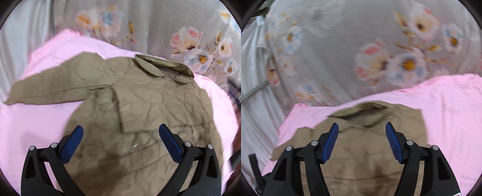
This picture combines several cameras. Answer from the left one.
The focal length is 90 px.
Tell me the distance from the viewpoint to the olive quilted jacket located at x=150, y=105. (Unit: cm) A rough figure will do. Tell me briefly.

Roughly 21 centimetres.

Length of the straight line joining the spot at pixel x=193, y=52 and the olive quilted jacket located at x=150, y=105? (Unit: cm) A rough figure will do. Answer in a sentence.

It's about 46 centimetres.

What is the true 3D distance from the spot at pixel x=60, y=98 to the outstretched sleeve located at x=45, y=89? (Unit: cm) A rough figure will do. Tell me briefly.

approx 7 centimetres

What is the depth value of the outstretched sleeve located at x=45, y=89? (Unit: cm) A rough figure will do. Tell me briefly.

Somewhere near 20 centimetres.

If I'm looking through this camera, how far away is the spot at pixel x=61, y=107? (Unit: cm) A rough figure will do. Tell me briefly.

19 centimetres or so.

How much distance lies between the spot at pixel x=43, y=83 and the spot at pixel x=61, y=107, point to point? (Unit: cm) A rough figure will do. Tell me briefly.

Roughly 12 centimetres.

How much distance lies between the spot at pixel x=89, y=80 and the spot at pixel x=190, y=79, point to point? (Unit: cm) A rough figure will do. Tell me briefly.

Close to 39 centimetres.

